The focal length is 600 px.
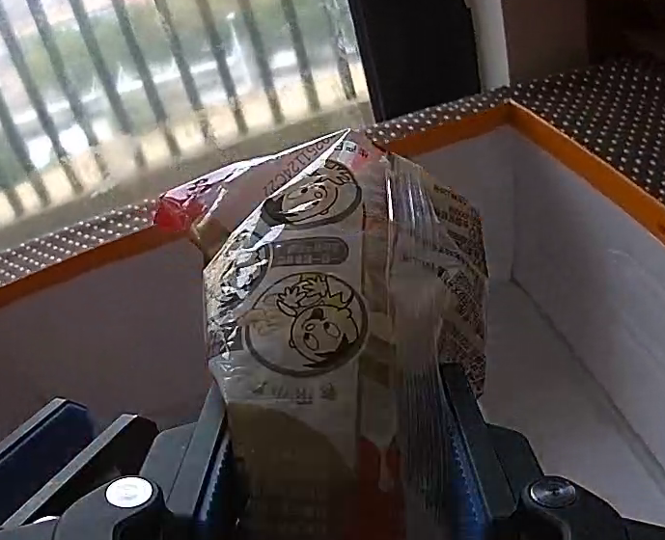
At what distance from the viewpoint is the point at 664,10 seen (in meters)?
0.410

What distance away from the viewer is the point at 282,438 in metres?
0.096

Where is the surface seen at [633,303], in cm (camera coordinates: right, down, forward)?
(12.4, 1.5, 22.6)

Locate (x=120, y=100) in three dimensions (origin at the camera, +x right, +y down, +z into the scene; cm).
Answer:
(-25.0, -19.6, 65.2)

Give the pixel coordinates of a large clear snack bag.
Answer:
(333,301)

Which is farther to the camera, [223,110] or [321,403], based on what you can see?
[223,110]

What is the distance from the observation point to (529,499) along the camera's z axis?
0.260ft

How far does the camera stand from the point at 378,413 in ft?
0.322

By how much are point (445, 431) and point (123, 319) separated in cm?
20.2

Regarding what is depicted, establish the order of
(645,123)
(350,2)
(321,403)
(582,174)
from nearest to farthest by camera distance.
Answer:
(321,403) < (582,174) < (645,123) < (350,2)

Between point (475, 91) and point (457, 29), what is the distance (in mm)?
74

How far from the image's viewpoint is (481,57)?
1.902 feet

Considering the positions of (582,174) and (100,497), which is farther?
(582,174)

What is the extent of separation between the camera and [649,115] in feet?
1.461

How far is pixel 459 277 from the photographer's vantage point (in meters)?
0.125

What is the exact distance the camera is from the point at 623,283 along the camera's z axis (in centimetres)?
22.9

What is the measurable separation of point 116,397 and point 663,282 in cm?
25.6

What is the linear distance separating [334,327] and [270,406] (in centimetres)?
1.7
